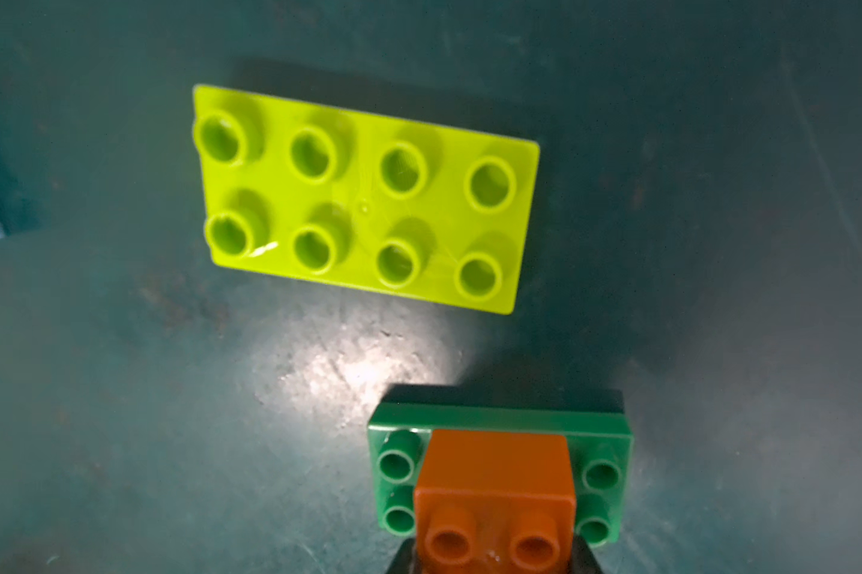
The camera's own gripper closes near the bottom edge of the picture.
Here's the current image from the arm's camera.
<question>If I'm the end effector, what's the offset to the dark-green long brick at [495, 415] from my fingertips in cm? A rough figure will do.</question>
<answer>0 cm right, 3 cm up and 2 cm forward</answer>
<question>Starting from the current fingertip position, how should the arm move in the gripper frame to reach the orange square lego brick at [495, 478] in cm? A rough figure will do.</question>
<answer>0 cm right, 3 cm up and 0 cm back</answer>
